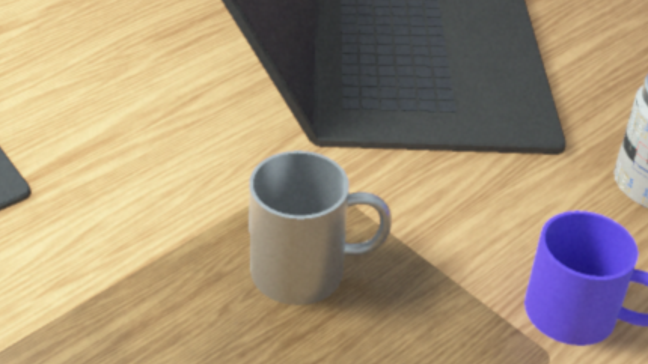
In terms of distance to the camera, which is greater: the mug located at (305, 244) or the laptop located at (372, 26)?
The laptop.
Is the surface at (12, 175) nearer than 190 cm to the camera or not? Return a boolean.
True
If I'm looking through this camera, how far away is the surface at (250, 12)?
87.1 cm.
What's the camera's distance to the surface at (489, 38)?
107.4 cm.
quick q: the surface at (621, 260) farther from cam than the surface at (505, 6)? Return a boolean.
False
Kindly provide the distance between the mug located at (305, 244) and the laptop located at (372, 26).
39.8 cm.
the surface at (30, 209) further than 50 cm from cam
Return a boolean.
True
